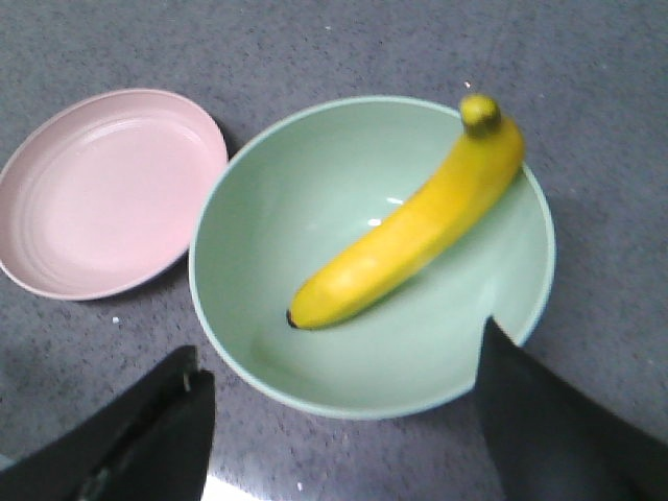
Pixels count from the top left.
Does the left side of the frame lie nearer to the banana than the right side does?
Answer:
No
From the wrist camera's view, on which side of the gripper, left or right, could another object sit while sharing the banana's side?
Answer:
Right
